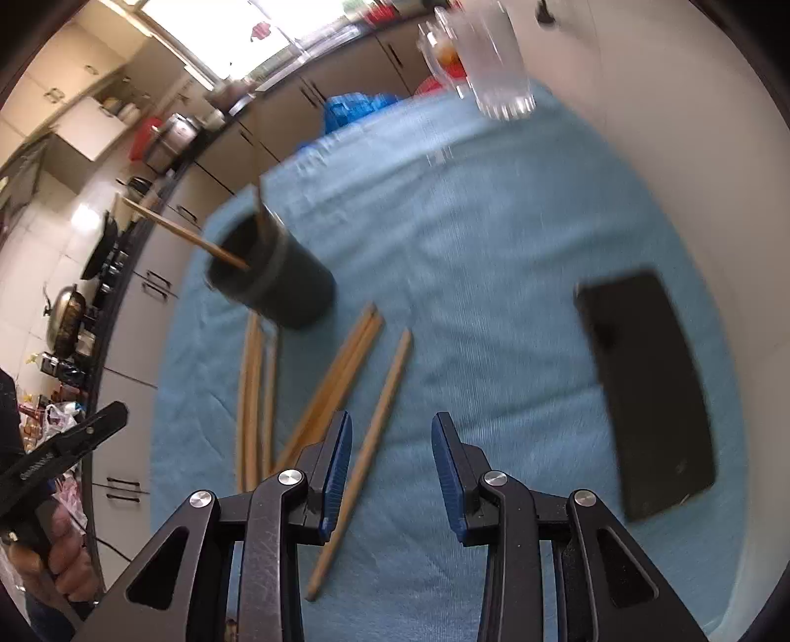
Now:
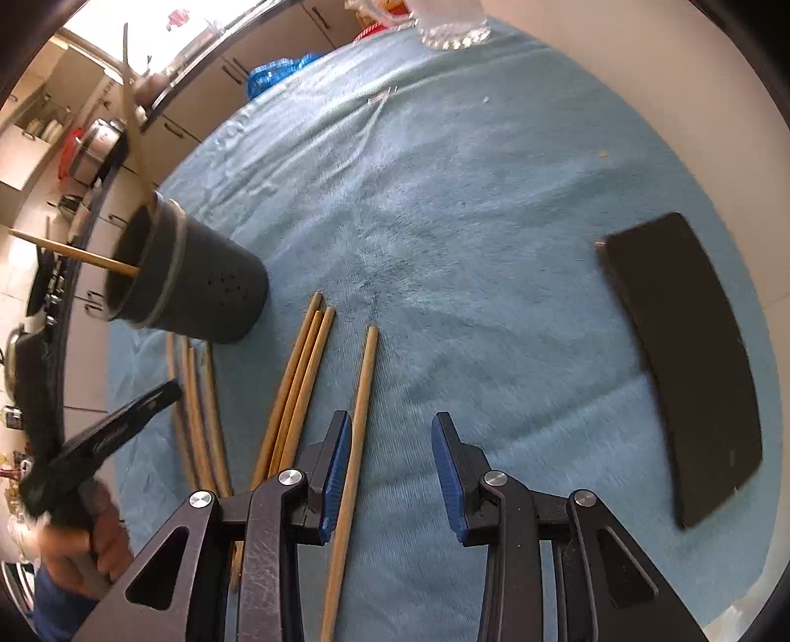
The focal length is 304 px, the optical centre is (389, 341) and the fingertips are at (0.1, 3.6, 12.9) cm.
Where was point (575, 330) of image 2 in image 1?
[550, 349]
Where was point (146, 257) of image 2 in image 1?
[255, 253]
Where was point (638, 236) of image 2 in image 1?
[612, 284]
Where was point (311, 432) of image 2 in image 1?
[351, 404]
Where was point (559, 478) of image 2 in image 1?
[524, 457]
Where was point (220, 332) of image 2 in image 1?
[291, 320]
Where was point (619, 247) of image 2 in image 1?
[593, 291]
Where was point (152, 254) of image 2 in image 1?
[259, 252]
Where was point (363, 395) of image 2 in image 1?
[392, 378]
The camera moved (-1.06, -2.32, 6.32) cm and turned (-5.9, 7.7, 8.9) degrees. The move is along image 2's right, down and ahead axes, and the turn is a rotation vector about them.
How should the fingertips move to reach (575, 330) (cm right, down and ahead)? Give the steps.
In image 1: (550, 349)
Lens distortion: large, but it mostly cancels out here
With the camera's turn undone = (550, 349) rotated by (5.9, -7.7, -8.9) degrees = (499, 297)
Disparity in x = 499 − 575 = -76 px
Pixels from centre = 499 − 389 = 110 px
Depth = (focal length × move right − pixels from centre × move ahead) ÷ disparity = (304 × (-1.06) − 110 × 6.32) ÷ (-76) = (-322.24 − 695.2) ÷ (-76) = -1017.44 ÷ (-76) = 13.4 cm
Right of the camera ≈ 9.5 cm
Down from the camera ≈ -0.5 cm
From the fingertips = (right, down, depth) − fingertips = (9.5, -0.5, 13.4) − (0.1, 3.6, 12.9) = (9.4, -4.1, 0.5) cm
Is that point where the fingertips would close? no
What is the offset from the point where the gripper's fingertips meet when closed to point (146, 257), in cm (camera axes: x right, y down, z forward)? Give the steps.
In image 1: (255, 253)
Lens distortion: too large to triangulate
Depth ≈ 11.0 cm
Right of the camera ≈ -12.0 cm
Down from the camera ≈ -4.2 cm
From the fingertips = (right, down, depth) − fingertips = (-12.0, -4.2, 11.0) − (0.1, 3.6, 12.9) = (-12.1, -7.8, -1.9) cm
Is that point where the fingertips would close? no
